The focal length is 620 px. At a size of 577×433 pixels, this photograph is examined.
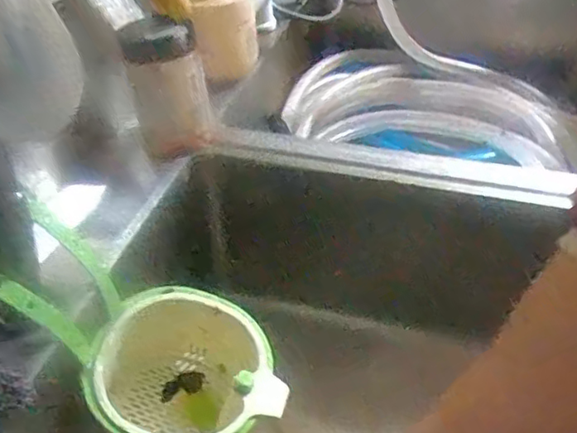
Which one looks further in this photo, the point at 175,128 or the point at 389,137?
the point at 389,137

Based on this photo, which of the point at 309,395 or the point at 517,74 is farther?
the point at 517,74

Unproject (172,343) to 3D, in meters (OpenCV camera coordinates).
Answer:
(-0.096, 0.105, 0.508)

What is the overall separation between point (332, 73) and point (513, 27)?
284 mm

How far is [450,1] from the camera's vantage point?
94.3cm

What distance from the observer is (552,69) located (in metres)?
0.91

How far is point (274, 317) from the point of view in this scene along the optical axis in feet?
1.99

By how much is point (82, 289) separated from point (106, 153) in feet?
0.48

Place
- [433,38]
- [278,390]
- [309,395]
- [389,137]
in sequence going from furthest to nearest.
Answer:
[433,38], [389,137], [309,395], [278,390]

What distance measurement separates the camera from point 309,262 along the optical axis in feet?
1.95

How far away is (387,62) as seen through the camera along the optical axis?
95.4 centimetres

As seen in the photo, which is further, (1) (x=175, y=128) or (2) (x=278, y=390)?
(1) (x=175, y=128)

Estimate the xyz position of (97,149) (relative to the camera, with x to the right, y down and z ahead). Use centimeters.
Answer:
(-16.0, -5.6, 52.4)

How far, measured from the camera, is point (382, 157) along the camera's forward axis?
0.55m

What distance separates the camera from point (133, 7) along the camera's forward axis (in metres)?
0.58

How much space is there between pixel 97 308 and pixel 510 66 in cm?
73.9

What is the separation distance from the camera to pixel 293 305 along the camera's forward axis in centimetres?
60.5

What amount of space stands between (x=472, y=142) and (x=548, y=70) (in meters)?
0.19

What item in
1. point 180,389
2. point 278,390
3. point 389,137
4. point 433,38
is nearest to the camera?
point 278,390

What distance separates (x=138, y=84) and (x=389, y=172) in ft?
0.71

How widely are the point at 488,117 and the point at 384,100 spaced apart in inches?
5.80

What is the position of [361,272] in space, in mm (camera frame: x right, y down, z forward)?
(71, 55, 605)

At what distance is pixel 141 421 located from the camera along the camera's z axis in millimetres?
471
